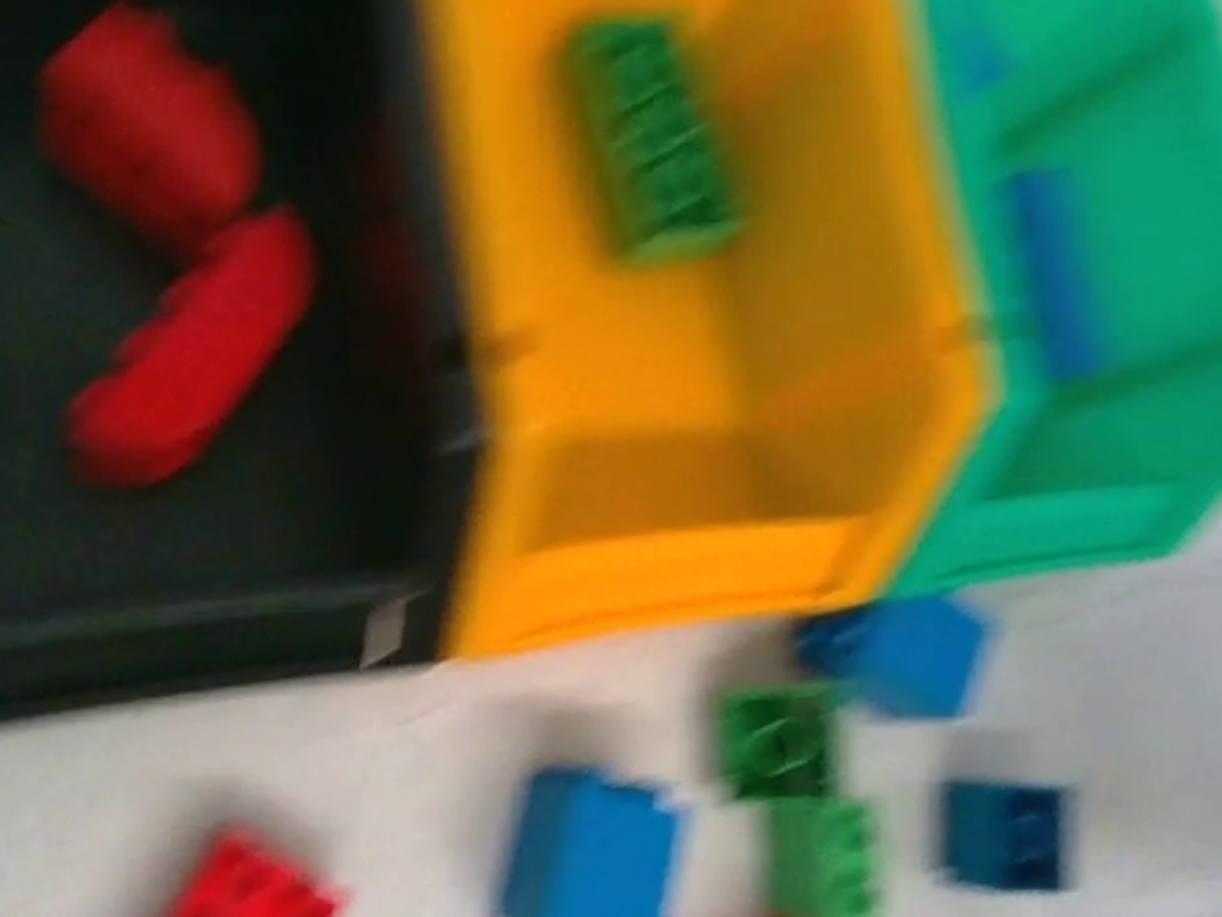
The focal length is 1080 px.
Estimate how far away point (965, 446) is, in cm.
25.2
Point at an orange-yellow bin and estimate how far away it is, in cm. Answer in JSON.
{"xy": [731, 435], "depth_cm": 31.1}
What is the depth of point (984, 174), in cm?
25.4
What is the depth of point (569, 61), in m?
0.30
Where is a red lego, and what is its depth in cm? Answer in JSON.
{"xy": [152, 127], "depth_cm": 23.3}
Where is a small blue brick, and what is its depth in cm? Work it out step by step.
Location: (1000, 827)
Endpoints: (943, 832), (1064, 839)
Apparent span = sqrt((1064 - 943)**2 + (839 - 832)**2) = 121 px
True span ~ 3.6 cm
Depth = focal length * true span / apparent span = 1080 * 3.6 / 121 = 32.1 cm
